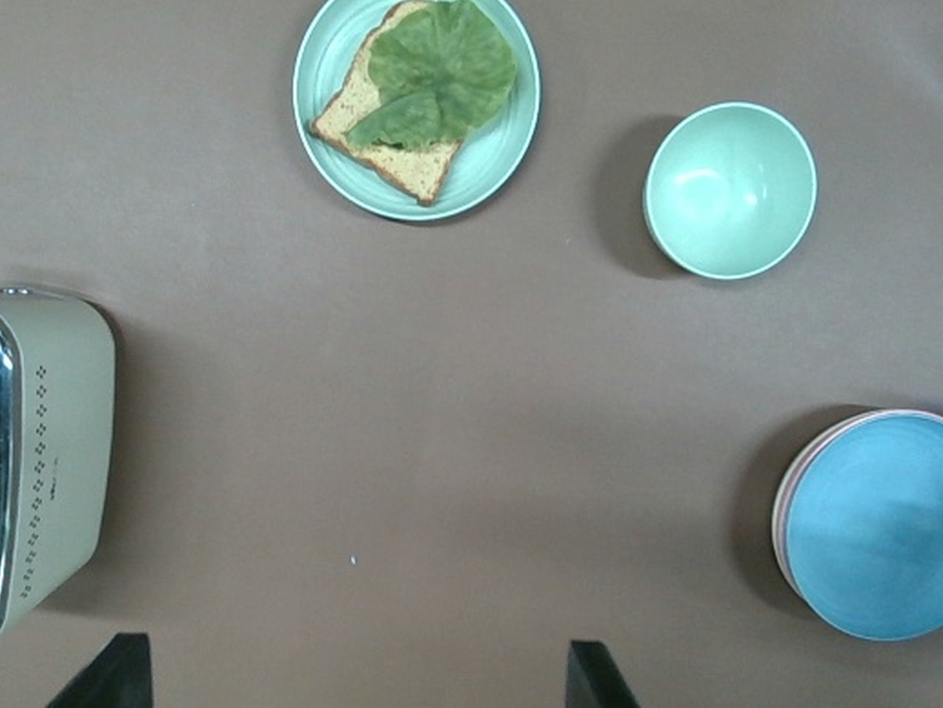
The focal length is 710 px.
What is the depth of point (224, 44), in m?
0.58
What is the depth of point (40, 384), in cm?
47.5
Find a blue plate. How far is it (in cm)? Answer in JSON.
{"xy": [891, 534], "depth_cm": 62.7}
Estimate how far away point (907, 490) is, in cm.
62.3
